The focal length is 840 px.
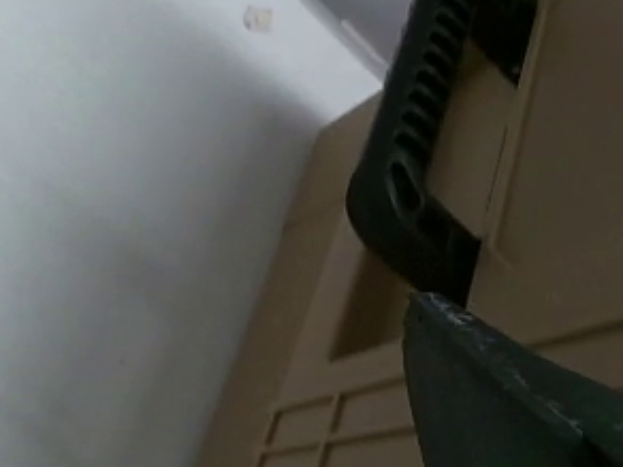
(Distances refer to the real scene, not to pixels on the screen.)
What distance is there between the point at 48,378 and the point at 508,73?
1.036 feet

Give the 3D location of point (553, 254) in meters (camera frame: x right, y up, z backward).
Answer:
(0.073, -0.006, -0.266)

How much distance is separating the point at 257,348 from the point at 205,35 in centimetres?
24.8

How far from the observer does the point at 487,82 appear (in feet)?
1.178

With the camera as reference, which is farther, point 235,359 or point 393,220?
point 235,359

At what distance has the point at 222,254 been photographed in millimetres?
597

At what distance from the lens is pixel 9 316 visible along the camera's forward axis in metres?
0.488

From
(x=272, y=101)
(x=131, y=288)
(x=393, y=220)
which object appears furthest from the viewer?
(x=272, y=101)

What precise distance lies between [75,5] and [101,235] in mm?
169

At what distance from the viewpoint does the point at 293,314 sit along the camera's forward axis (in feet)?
1.769

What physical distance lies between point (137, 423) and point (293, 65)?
12.69 inches

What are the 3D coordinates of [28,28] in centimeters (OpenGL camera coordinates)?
(-19.2, 13.9, -54.7)

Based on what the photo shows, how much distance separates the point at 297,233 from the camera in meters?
0.611

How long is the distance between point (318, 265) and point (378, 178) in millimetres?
266

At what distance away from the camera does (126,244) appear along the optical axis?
0.551 m

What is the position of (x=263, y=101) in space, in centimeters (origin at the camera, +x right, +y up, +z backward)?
(-3.9, 10.4, -65.9)

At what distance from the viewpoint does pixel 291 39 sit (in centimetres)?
69.7

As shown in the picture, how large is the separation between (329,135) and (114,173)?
0.604 feet

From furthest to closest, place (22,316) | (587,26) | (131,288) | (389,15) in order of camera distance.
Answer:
1. (389,15)
2. (131,288)
3. (22,316)
4. (587,26)

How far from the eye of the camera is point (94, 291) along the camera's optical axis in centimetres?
52.8

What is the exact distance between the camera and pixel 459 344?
4.77 inches

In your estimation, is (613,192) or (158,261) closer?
(613,192)

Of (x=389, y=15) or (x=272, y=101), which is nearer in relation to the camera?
(x=272, y=101)
